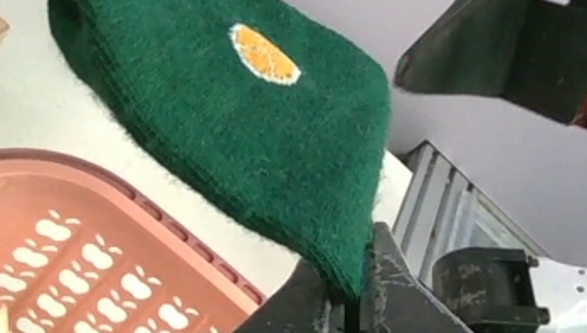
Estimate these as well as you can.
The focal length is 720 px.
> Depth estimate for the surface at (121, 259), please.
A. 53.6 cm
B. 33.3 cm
B
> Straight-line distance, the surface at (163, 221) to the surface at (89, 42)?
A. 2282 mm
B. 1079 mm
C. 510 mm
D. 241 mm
D
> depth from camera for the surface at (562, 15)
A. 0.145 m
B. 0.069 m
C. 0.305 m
C
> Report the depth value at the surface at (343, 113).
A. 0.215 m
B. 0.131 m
B
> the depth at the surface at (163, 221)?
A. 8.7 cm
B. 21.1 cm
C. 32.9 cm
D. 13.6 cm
C
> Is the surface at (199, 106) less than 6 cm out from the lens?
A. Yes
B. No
B
